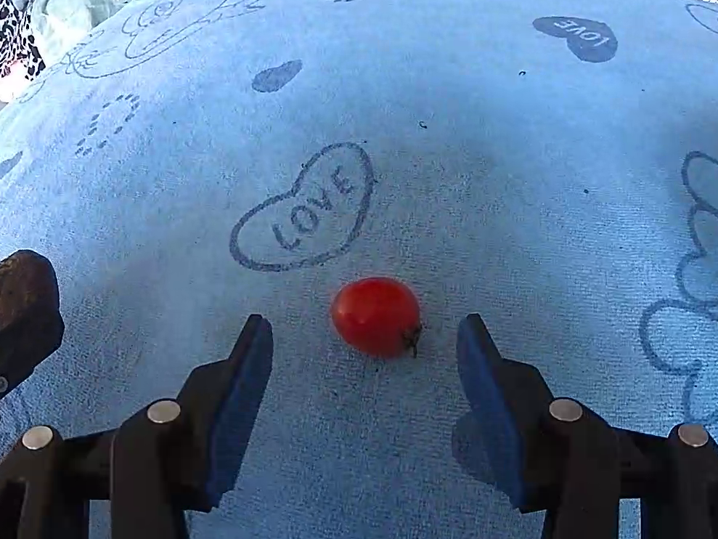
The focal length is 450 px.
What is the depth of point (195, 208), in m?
0.21
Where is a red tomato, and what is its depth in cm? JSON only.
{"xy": [375, 313], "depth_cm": 14.0}
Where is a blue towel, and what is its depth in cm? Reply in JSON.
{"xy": [537, 149], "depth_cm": 20.5}
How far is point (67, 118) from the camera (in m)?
0.30
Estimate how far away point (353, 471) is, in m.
0.12
